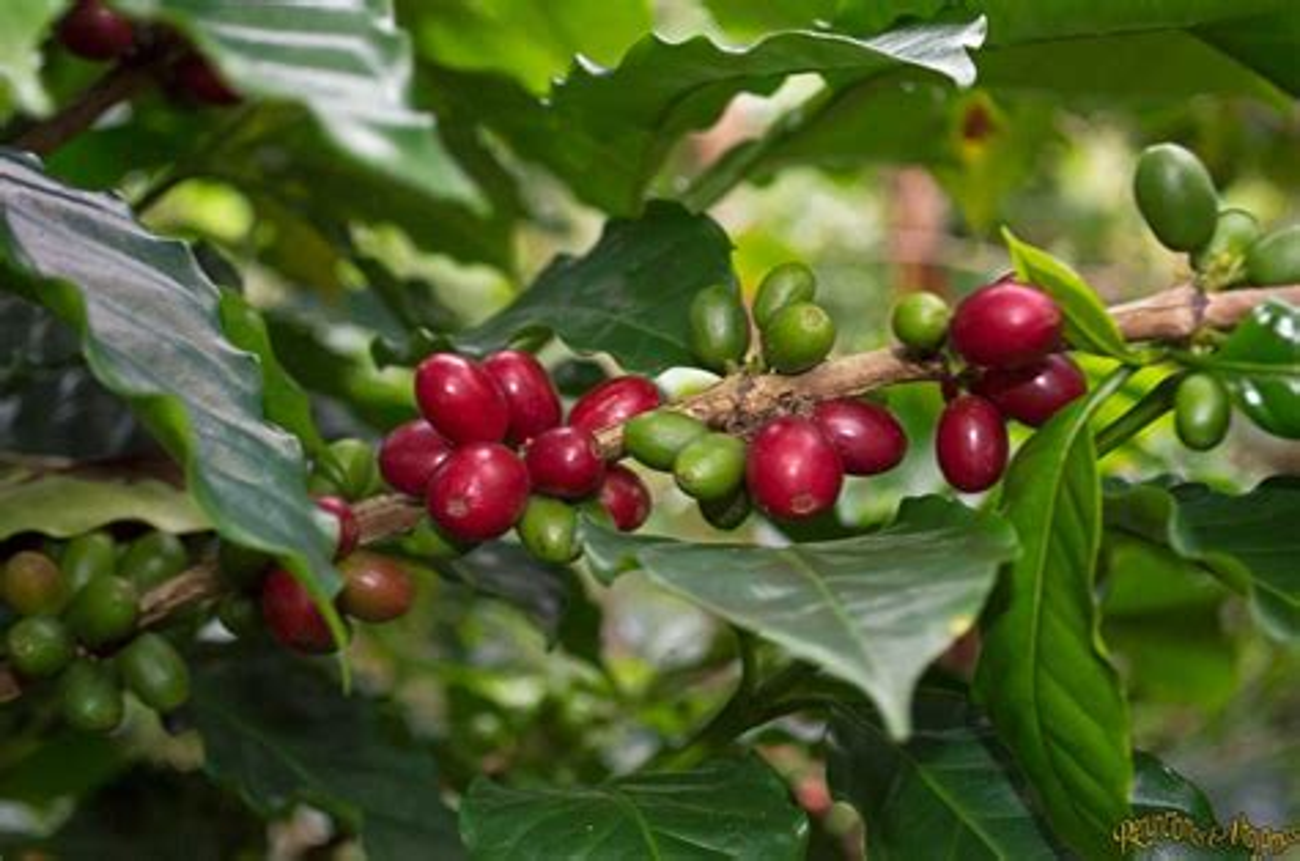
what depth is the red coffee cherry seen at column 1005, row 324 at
38.5 centimetres.

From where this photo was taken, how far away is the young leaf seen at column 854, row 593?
34.4 centimetres.

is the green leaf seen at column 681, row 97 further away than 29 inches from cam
No.

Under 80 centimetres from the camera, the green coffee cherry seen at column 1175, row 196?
Yes.

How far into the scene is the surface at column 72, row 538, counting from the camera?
44.9 centimetres.

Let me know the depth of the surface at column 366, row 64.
32.1 centimetres.

